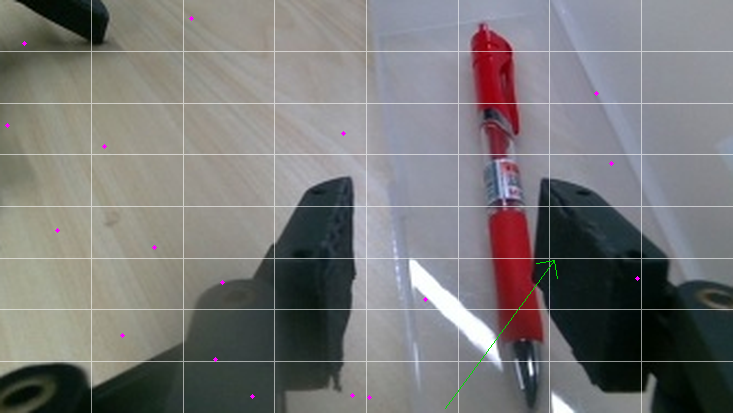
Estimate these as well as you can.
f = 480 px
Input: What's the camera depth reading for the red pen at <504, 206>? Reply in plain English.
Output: It's 5.6 inches away.
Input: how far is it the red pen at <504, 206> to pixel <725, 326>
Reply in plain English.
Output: They're about 3.4 inches apart.
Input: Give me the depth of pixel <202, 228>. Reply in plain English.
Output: About 6.7 inches from the camera.
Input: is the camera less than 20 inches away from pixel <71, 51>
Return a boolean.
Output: true
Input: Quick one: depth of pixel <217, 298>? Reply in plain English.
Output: 2.8 inches or so.
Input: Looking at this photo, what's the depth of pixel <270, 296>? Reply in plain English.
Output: The depth is 2.8 inches.
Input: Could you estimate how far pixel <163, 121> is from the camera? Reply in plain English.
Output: 8.0 inches.
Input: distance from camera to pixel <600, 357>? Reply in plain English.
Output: Somewhere near 2.9 inches.
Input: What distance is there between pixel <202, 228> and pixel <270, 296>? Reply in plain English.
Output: They're about 4.2 inches apart.
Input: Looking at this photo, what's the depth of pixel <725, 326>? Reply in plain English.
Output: Maybe 2.3 inches.
